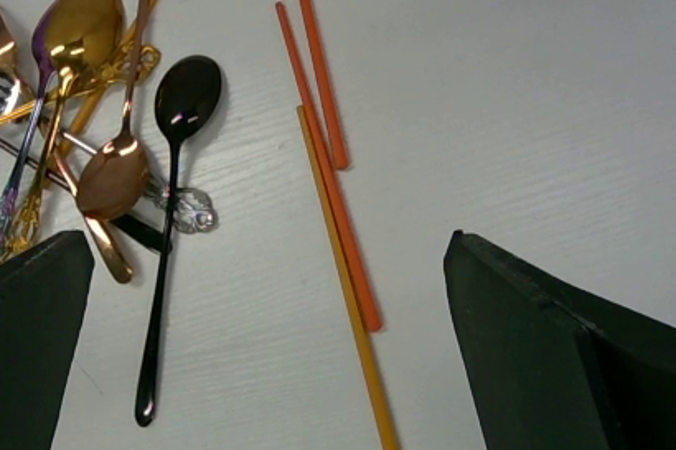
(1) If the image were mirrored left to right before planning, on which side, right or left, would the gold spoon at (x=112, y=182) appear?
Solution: right
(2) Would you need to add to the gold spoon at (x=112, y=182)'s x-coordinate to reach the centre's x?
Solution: yes
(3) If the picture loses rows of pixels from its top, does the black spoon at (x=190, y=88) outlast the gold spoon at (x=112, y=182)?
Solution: no
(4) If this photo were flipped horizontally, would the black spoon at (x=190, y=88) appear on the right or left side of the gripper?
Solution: right
